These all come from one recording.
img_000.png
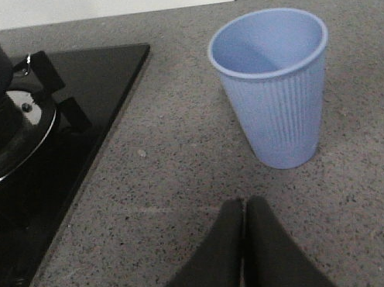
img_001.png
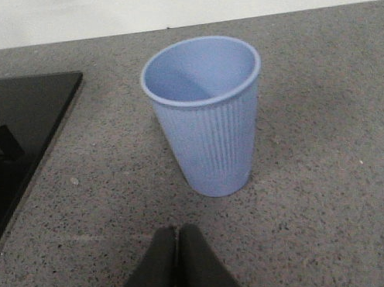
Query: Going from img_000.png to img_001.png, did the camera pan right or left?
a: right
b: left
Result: a: right
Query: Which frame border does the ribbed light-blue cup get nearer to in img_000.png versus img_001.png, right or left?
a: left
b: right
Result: b: right
